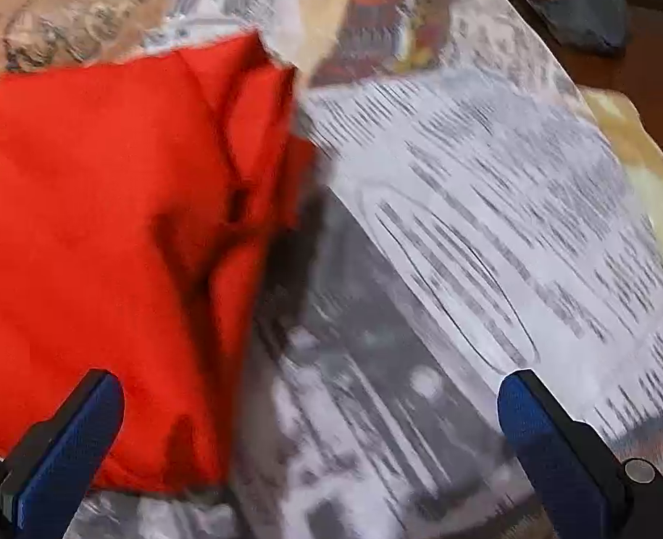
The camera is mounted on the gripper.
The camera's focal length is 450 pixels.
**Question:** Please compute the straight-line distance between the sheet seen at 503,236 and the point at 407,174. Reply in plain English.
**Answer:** Estimated: 6.5 centimetres.

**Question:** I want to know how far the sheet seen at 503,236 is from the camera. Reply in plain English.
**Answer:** It's 20.5 centimetres away.

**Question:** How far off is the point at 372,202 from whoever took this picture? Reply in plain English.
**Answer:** Maybe 23.1 centimetres.

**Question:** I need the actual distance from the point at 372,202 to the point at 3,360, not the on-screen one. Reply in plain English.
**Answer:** Just about 19.3 centimetres.

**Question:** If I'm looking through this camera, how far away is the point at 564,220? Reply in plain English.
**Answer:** I'd say 20.4 centimetres.

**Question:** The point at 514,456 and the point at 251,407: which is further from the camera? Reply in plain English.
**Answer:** I'd go with the point at 251,407.

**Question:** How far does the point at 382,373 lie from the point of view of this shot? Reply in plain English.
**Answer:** Approximately 18.3 centimetres.

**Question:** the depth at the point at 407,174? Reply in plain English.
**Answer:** I'd say 23.9 centimetres.

